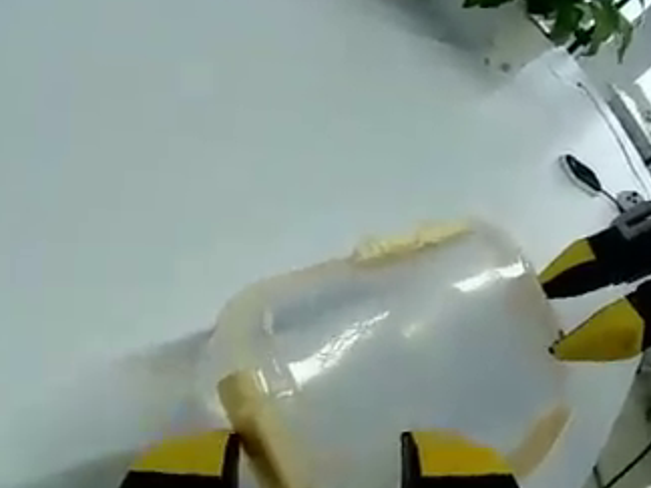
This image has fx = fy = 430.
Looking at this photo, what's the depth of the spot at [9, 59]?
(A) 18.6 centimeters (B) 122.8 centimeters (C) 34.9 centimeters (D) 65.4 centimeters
(A)
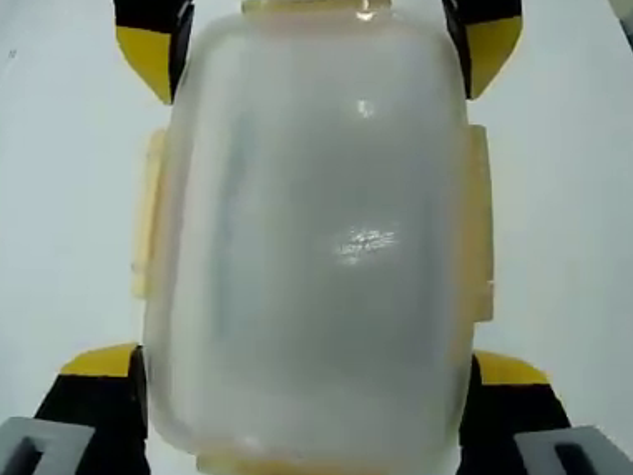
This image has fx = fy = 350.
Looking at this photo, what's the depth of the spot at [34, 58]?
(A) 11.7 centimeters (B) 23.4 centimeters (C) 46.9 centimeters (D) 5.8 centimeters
(B)
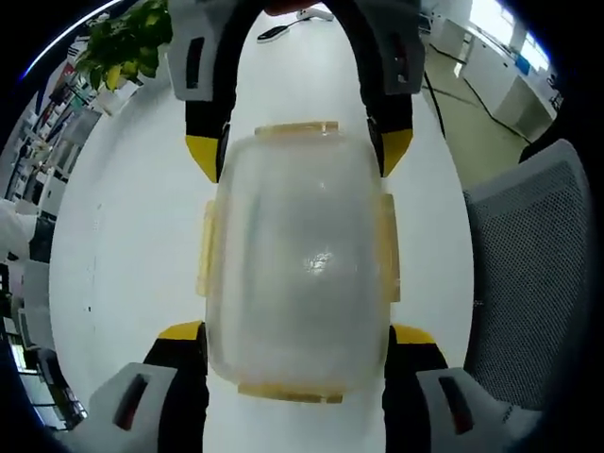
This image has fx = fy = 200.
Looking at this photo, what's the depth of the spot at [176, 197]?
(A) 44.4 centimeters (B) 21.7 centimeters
(B)
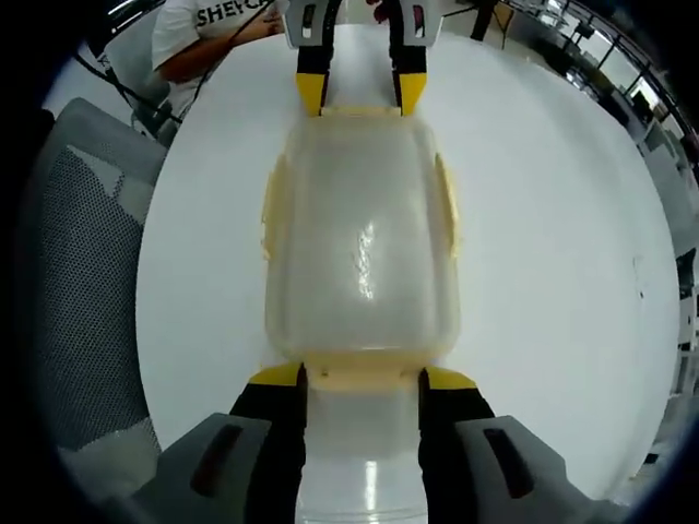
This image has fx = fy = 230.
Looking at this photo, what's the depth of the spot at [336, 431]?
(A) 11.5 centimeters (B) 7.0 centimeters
(A)
